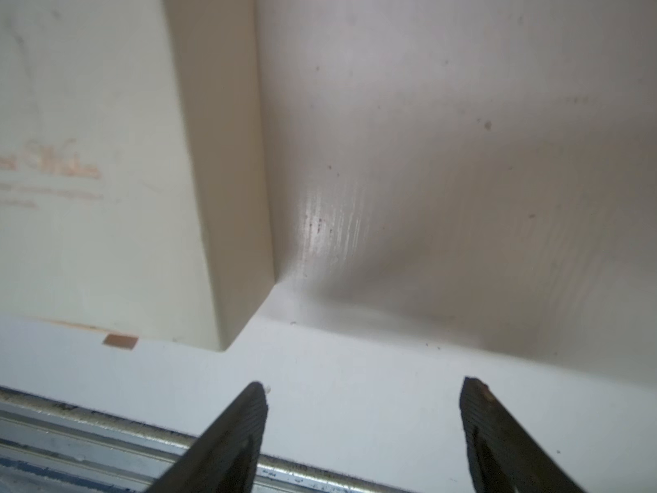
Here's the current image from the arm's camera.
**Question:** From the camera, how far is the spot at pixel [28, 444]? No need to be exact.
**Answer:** It's 8 in away.

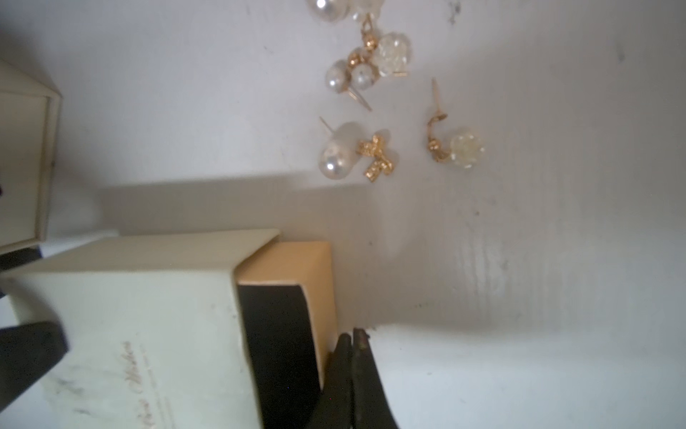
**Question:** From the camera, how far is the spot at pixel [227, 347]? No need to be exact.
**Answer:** It's 3 in away.

